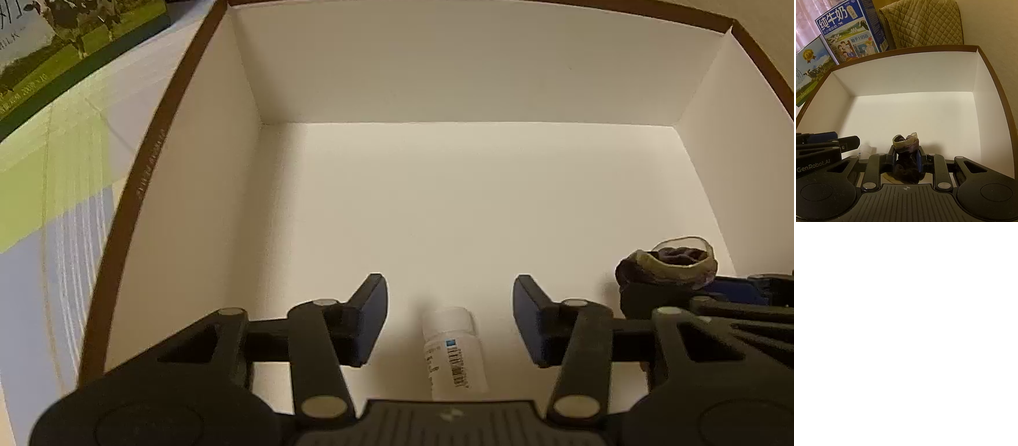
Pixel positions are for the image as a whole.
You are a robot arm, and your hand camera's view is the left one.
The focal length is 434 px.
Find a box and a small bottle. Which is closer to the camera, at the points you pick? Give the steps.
Box: pixel (463, 71), depth ≈ 27.7 cm
Small bottle: pixel (454, 353), depth ≈ 19.5 cm
Depths: 19.5 < 27.7
Closer to the camera: small bottle
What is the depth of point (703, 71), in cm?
28.6
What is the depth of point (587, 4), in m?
0.239
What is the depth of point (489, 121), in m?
0.319
